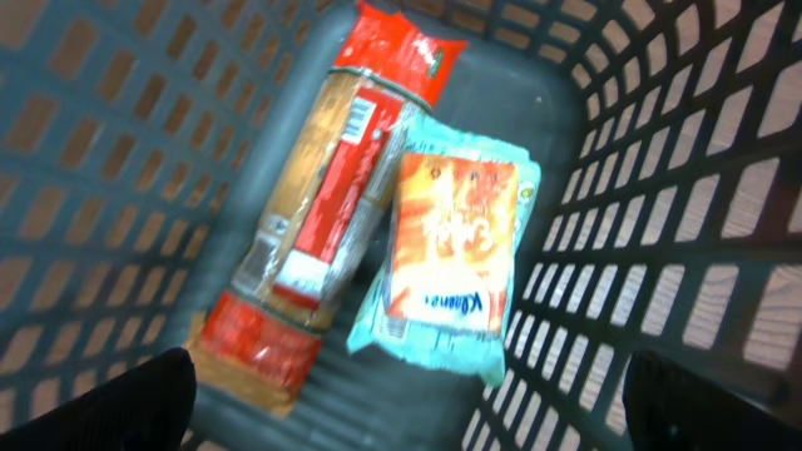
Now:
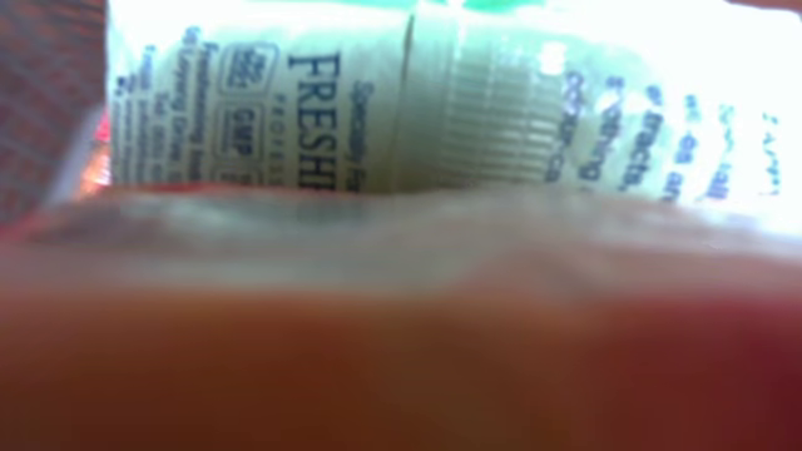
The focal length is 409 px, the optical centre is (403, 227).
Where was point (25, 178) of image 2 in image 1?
[256, 111]
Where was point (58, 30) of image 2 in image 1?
out of view
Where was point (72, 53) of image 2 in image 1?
out of view
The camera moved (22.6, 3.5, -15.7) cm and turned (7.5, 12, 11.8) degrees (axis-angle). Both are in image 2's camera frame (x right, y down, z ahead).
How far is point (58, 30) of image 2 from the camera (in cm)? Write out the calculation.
Same point in image 1: out of view, so can't triangulate
Depth: about 40.4 cm
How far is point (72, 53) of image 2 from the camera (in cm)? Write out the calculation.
Same point in image 1: out of view, so can't triangulate
Depth: about 42.8 cm
